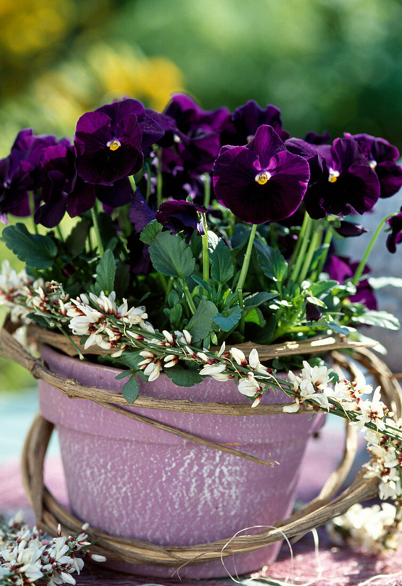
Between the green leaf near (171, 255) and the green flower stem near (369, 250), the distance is 11.6 cm.
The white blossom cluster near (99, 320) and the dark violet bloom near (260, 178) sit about 10.4 cm from each other.
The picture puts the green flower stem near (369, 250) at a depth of 44.6 cm.
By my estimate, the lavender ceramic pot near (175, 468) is 42.7 cm from the camera.
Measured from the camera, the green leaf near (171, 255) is 39.7 cm away.
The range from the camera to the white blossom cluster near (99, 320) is 40.6 cm.
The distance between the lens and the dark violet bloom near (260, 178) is 37.7 cm.
